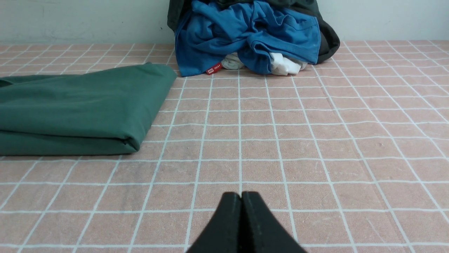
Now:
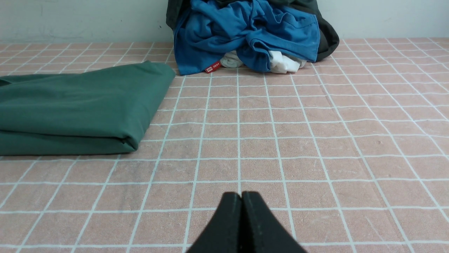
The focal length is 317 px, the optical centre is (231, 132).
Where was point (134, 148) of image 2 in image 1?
[135, 149]
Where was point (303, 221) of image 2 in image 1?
[304, 222]
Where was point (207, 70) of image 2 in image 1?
[209, 72]
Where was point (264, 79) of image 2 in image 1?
[265, 81]
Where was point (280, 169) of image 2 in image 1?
[281, 171]
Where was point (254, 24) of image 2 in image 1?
[255, 26]
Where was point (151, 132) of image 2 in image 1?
[152, 133]
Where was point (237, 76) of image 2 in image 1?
[238, 78]
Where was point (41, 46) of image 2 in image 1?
[42, 47]
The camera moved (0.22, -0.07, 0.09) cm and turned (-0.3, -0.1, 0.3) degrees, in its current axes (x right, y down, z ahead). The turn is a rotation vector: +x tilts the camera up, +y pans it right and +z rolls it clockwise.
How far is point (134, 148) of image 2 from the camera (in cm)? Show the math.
Match in image 1: (135, 149)
Lens distortion: small
With the camera's turn undone = (135, 149) rotated by (0.3, 0.1, -0.3) degrees = (136, 148)
Shift in x = 136 - 134 = 2 px, too small to triangulate
Depth by eye ≈ 40.0 cm
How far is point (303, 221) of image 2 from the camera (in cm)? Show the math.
Match in image 1: (304, 222)
Lens distortion: small
With the camera's turn undone = (304, 222) rotated by (0.3, 0.1, -0.3) degrees = (305, 220)
Shift in x = 305 - 303 = 2 px, too small to triangulate
Depth by eye ≈ 30.8 cm
